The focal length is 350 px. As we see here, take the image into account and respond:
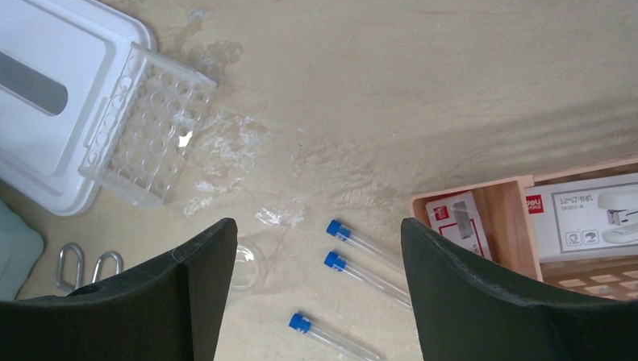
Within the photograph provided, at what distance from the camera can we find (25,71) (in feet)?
1.22

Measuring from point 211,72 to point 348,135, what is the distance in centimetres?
14.8

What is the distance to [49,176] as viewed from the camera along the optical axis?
0.36 meters

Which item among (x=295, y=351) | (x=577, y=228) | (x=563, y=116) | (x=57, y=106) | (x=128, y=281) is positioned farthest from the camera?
(x=57, y=106)

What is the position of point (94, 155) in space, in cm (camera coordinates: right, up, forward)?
(-22.3, 2.5, 34.8)

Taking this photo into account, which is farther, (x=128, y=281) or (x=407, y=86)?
(x=407, y=86)

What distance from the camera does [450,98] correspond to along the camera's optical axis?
0.953ft

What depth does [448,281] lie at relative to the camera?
3.70 inches

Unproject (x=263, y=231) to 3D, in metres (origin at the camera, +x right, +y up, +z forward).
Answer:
(-0.051, -0.047, 0.322)

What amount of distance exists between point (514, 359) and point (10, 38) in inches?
20.40

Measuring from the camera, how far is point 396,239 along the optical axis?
0.969 ft

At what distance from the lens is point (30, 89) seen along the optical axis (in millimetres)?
368

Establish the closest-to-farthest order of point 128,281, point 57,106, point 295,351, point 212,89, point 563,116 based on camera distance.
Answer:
1. point 128,281
2. point 563,116
3. point 295,351
4. point 212,89
5. point 57,106

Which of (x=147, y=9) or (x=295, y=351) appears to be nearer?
(x=295, y=351)

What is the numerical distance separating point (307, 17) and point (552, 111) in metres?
0.22

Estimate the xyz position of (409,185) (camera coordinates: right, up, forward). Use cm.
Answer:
(7.6, -0.5, 29.5)

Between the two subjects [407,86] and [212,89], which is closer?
[407,86]

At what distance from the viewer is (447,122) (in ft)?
0.95

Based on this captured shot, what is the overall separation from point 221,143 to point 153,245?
0.12 m

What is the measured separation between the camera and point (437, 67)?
0.29 meters

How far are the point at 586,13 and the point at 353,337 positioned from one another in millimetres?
322

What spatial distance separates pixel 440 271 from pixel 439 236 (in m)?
0.02

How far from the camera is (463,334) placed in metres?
0.08
